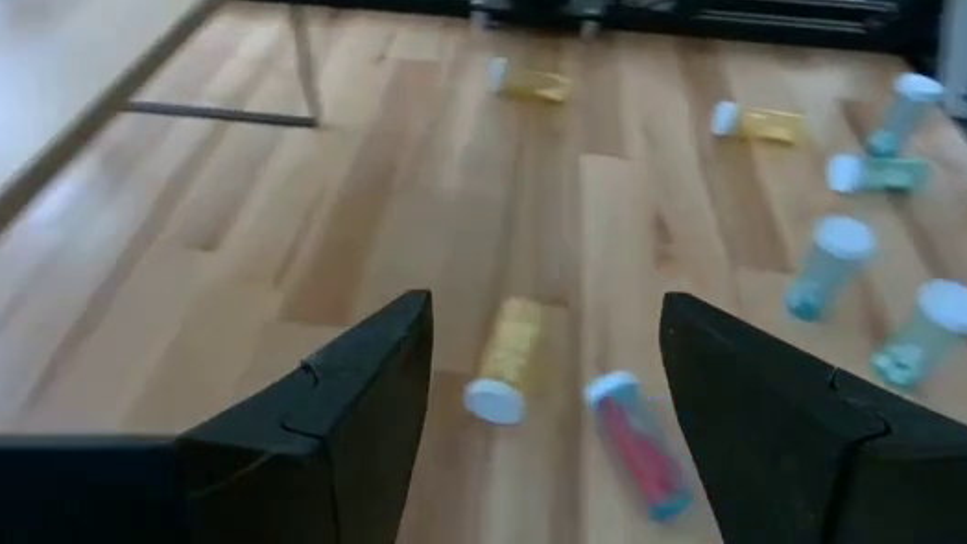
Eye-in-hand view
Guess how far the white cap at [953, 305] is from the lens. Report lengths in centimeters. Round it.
28 centimeters
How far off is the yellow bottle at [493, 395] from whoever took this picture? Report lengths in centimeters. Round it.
28 centimeters
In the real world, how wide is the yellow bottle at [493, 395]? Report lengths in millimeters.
25 millimeters
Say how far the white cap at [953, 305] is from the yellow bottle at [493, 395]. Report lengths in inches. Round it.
9 inches
